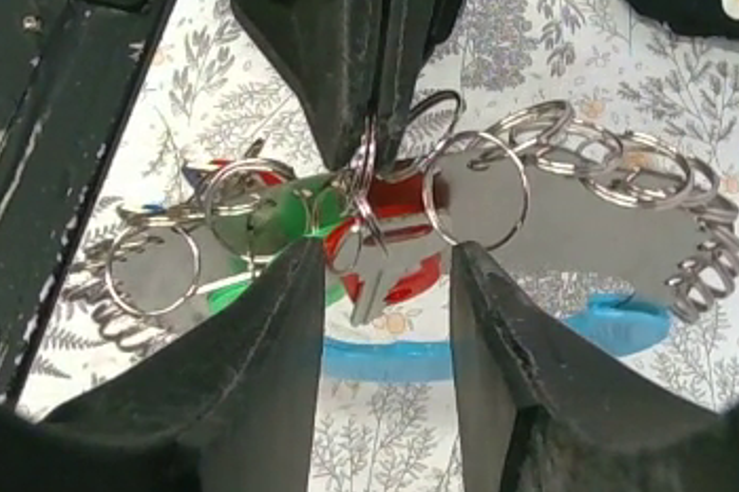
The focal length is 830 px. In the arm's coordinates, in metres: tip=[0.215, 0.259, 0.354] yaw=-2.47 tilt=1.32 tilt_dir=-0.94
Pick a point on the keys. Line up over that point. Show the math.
Keys: at (393, 250)
Going straight down, the gripper lands at: (373, 294)
Error right in the picture ≈ 0.003 m
Error up in the picture ≈ 0.008 m
Picture right, in the arm's axes = (cos(yaw), sin(yaw)) = (cos(-2.47), sin(-2.47)) = (-0.783, -0.622)
Picture up, in the arm's axes = (-sin(yaw), cos(yaw)) = (0.622, -0.783)
Move = error right × picture right + error up × picture up = 0.003 × (-0.783, -0.622) + 0.008 × (0.622, -0.783) = (0.003, -0.008) m
Target = tip + move = (0.215, 0.259) + (0.003, -0.008) = (0.218, 0.251) m
Length of the move = √(0.003² + (-0.008)²) = 0.009 m
Lined up before moving (within 0.02 m)? 0.009 < 0.02, so yes
